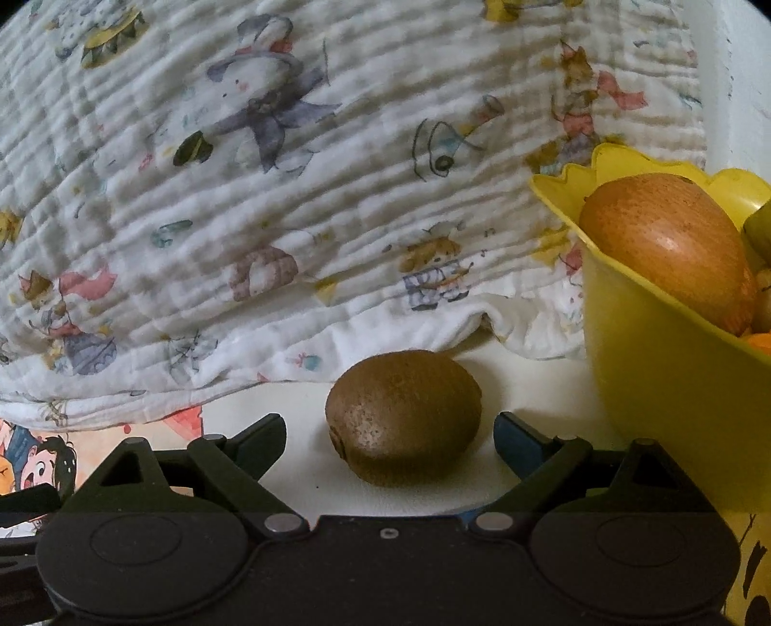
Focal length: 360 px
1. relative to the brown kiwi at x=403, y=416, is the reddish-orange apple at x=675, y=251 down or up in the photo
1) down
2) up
2)
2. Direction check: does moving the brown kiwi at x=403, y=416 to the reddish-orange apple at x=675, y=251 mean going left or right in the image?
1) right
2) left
1)
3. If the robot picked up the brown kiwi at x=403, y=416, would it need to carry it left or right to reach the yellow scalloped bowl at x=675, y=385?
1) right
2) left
1)
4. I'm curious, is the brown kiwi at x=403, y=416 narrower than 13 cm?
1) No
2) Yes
2)
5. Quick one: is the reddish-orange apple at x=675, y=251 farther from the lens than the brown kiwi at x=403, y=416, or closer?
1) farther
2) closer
2)
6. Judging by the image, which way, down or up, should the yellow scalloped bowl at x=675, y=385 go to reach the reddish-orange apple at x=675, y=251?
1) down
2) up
2)
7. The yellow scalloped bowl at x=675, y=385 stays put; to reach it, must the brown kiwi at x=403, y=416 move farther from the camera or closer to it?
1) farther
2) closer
2)
